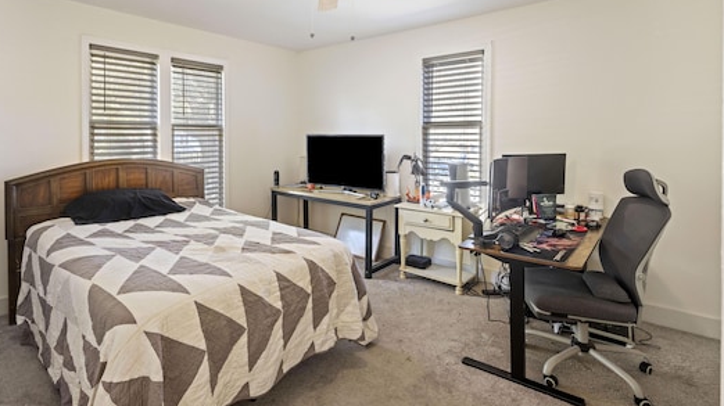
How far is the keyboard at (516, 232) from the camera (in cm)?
250.9
